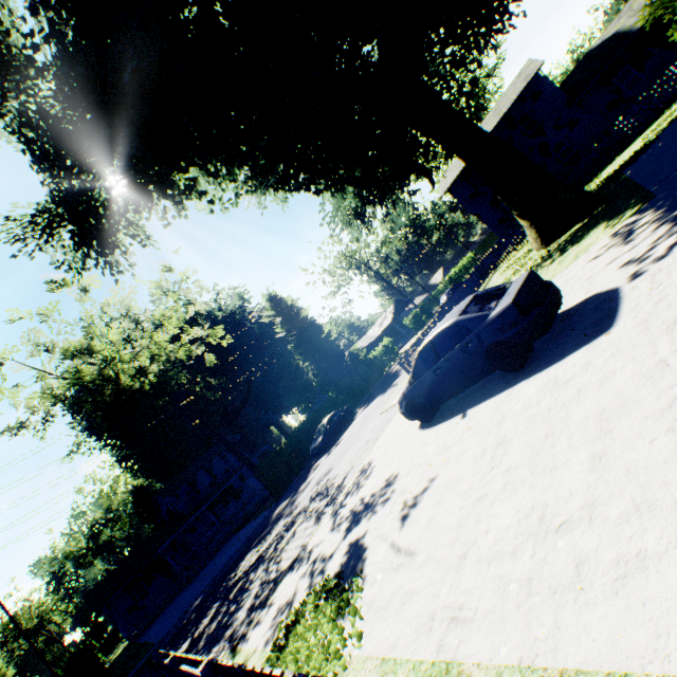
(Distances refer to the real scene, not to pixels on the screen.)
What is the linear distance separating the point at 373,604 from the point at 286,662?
193cm

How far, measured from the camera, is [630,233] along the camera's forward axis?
7523 millimetres

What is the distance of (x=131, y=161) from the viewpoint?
1570 centimetres

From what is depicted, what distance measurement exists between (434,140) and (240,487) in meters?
43.0

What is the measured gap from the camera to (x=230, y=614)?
10000 millimetres

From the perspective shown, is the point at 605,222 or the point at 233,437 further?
the point at 233,437

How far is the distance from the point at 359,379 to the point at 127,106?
2918 cm

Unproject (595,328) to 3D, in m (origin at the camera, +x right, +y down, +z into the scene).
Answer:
(4.07, -0.16, 5.37)

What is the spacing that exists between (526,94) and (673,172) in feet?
77.9

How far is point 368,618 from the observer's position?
4.24 meters

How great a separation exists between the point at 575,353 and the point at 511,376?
5.14 ft

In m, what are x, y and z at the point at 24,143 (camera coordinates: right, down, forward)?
(-11.37, -7.08, 12.27)

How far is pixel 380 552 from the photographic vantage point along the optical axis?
537 centimetres

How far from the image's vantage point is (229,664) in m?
2.84

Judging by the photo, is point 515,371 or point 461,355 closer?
point 515,371

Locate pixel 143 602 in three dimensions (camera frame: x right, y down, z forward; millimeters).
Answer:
(-19027, 25730, 33000)

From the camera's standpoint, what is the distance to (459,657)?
2777 mm

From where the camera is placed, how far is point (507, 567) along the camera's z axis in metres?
3.10

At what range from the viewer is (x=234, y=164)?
18.0m

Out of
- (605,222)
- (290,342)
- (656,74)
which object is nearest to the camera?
(605,222)

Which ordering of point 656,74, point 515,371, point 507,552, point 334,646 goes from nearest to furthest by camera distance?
point 507,552 < point 334,646 < point 515,371 < point 656,74

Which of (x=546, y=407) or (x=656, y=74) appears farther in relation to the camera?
(x=656, y=74)

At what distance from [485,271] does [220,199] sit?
68.5 feet
